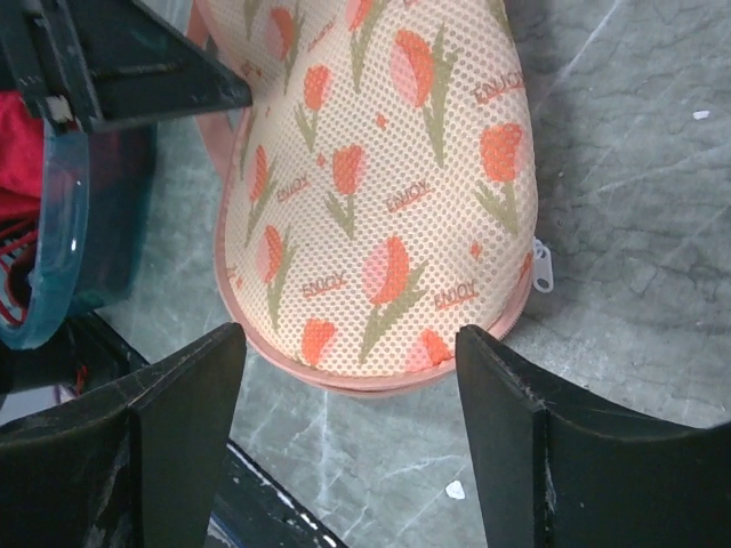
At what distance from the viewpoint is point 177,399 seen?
0.328 feet

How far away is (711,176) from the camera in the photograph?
0.528 feet

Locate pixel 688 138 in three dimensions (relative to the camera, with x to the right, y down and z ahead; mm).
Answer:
(109, -46, 165)

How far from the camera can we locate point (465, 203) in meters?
0.188

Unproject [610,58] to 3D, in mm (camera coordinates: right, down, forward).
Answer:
(89, -78, 178)

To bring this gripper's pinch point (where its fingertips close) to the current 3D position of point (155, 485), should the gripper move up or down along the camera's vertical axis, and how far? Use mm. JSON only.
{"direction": "down", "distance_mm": 20}

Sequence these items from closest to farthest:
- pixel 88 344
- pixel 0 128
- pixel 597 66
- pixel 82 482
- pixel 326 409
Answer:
pixel 82 482, pixel 597 66, pixel 326 409, pixel 0 128, pixel 88 344

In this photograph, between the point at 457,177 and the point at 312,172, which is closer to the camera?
the point at 457,177

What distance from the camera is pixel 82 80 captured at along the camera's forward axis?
0.212 meters

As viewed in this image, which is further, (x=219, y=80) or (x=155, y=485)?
(x=219, y=80)

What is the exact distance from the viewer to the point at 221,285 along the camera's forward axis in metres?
0.269

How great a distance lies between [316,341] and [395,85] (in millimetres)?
116

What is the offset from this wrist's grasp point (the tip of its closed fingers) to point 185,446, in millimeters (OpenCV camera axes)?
(-33, 18, -45)

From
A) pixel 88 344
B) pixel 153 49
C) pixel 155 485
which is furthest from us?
pixel 88 344

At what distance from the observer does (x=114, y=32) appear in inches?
8.69

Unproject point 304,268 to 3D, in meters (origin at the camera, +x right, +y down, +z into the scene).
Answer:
(-0.029, -0.002, 0.234)

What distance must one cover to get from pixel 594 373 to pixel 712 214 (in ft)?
0.227

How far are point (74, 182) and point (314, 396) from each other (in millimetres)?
207

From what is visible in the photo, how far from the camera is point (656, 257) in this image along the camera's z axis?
173 mm

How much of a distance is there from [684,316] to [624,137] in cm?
6.7

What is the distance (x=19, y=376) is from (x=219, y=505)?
23.0 centimetres

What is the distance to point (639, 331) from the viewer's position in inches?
6.99

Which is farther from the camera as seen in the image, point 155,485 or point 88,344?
point 88,344

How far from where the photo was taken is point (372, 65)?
20.9 cm

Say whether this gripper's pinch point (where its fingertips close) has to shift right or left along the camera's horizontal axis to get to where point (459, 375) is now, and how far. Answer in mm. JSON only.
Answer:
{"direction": "right", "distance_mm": 32}

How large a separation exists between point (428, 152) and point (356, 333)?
0.082m

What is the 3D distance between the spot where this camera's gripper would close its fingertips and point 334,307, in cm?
7.4
